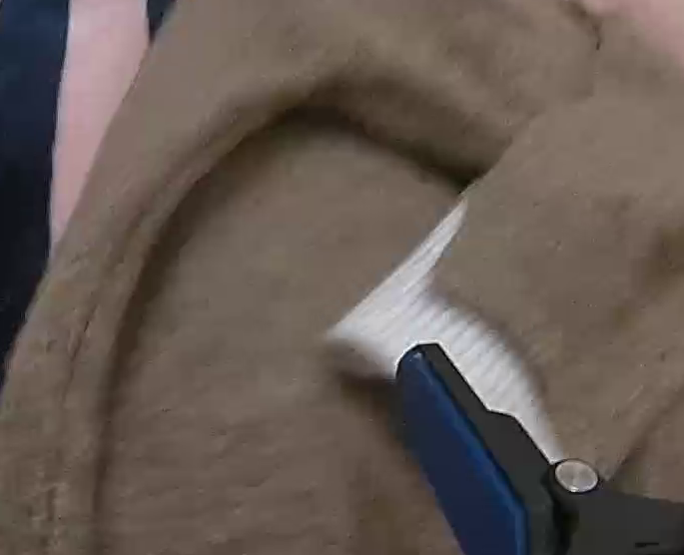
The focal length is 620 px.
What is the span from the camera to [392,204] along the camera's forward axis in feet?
0.719

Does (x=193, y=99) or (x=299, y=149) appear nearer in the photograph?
(x=193, y=99)

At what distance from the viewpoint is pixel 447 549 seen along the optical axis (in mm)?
155

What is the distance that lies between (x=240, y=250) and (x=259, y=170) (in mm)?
37

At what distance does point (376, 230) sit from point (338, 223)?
0.049 ft

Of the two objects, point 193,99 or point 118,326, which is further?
point 193,99

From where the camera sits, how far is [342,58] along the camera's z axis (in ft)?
0.698

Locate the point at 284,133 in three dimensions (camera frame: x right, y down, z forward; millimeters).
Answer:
(-20, -52, 215)

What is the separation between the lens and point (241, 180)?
0.192 meters

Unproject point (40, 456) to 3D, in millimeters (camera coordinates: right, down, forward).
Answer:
(-57, 38, 107)

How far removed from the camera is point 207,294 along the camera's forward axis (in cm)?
15.8

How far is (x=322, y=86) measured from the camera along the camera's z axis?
212mm

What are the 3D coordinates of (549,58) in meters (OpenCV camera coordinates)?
(0.120, -0.112, 0.309)

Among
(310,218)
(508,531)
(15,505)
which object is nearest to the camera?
(508,531)

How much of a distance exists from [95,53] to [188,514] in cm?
17.6

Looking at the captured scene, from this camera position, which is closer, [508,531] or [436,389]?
[508,531]

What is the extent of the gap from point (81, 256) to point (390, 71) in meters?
0.143

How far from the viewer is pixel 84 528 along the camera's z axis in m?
0.110

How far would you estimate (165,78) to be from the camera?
178 mm

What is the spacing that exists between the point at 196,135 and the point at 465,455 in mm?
108

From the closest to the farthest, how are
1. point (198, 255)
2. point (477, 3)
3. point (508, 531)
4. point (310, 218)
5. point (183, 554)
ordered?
point (508, 531), point (183, 554), point (198, 255), point (310, 218), point (477, 3)

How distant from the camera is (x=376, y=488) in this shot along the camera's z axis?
6.08 inches

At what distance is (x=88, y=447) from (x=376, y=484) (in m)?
0.075
